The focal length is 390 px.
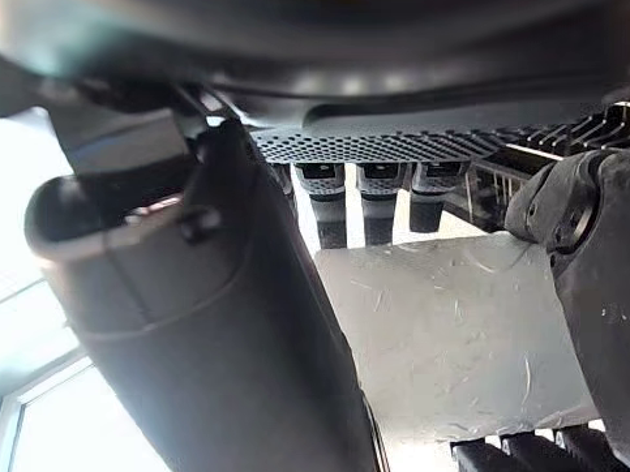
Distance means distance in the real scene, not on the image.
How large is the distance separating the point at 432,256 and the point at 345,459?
0.058m

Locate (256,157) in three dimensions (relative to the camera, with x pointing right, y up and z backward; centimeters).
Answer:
(-0.9, 1.2, -6.2)

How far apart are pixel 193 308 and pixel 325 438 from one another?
1.51 inches

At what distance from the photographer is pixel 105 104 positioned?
0.051 metres

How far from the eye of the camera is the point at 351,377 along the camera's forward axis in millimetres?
81

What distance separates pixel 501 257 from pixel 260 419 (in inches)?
3.06

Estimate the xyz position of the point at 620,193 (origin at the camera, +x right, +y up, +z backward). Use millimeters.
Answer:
(71, 10, -85)

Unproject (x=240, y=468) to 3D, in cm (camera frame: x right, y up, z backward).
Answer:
(-1.2, -3.9, -6.8)

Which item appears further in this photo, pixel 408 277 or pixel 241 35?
pixel 408 277

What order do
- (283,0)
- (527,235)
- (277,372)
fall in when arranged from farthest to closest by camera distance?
(527,235), (277,372), (283,0)

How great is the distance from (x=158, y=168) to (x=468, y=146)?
0.194 feet

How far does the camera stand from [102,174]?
0.053m

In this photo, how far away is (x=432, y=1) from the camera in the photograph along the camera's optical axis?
4.2 cm

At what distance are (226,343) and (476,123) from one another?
0.051 metres

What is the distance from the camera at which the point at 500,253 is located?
10.7 centimetres

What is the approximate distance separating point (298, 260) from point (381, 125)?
25 mm

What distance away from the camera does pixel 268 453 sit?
0.068 meters

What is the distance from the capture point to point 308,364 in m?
0.067

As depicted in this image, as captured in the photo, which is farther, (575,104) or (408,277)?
(408,277)

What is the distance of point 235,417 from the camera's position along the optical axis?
0.208 ft

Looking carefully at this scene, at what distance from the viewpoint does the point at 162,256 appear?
5.1 cm

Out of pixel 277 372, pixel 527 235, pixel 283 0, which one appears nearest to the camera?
pixel 283 0
